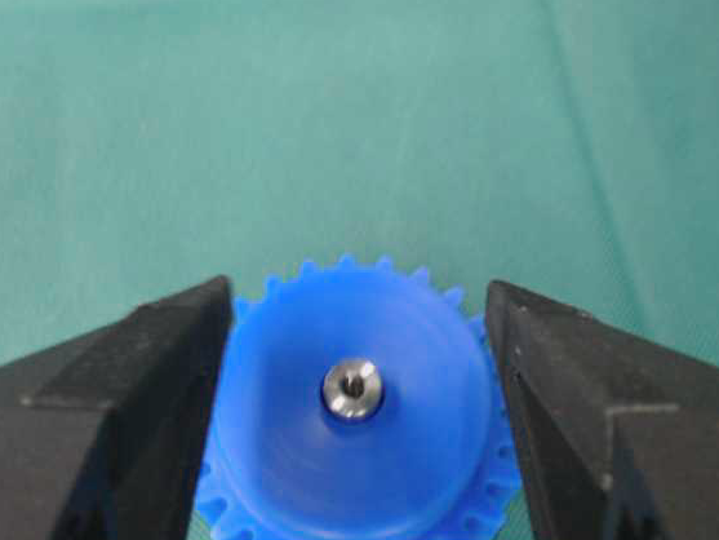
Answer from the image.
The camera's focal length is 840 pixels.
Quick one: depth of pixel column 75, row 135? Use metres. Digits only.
0.258
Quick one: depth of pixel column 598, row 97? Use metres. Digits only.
0.264
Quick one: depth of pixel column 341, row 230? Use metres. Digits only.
0.243
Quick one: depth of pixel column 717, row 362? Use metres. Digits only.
0.224
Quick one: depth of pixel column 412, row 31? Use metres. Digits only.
0.276
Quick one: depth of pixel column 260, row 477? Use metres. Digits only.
0.167
